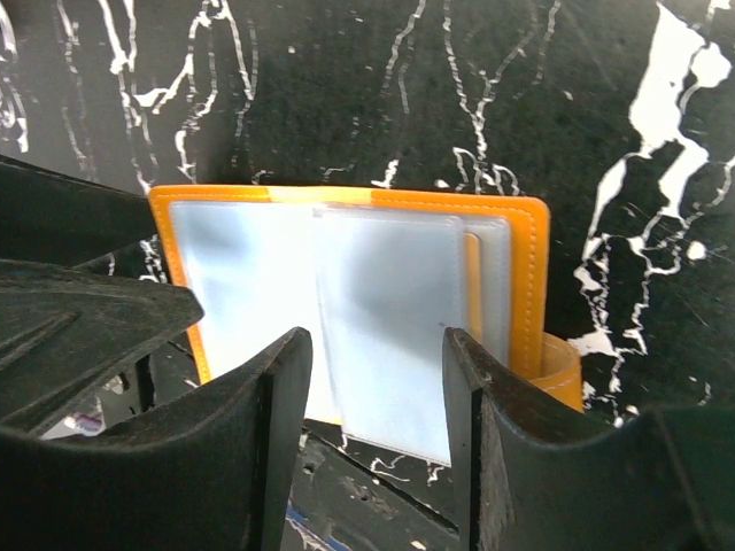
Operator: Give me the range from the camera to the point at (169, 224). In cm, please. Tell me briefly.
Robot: The point at (169, 224) sits 20.9 centimetres from the camera.
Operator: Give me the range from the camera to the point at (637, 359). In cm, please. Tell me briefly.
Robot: The point at (637, 359) sits 13.8 centimetres from the camera.
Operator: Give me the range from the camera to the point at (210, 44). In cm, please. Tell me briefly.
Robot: The point at (210, 44) sits 18.5 centimetres from the camera.
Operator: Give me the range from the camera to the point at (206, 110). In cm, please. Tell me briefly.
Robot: The point at (206, 110) sits 19.9 centimetres from the camera.
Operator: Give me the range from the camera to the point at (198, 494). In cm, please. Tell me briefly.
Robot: The point at (198, 494) sits 6.4 centimetres from the camera.
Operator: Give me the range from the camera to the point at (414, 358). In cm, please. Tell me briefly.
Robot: The point at (414, 358) sits 17.1 centimetres from the camera.
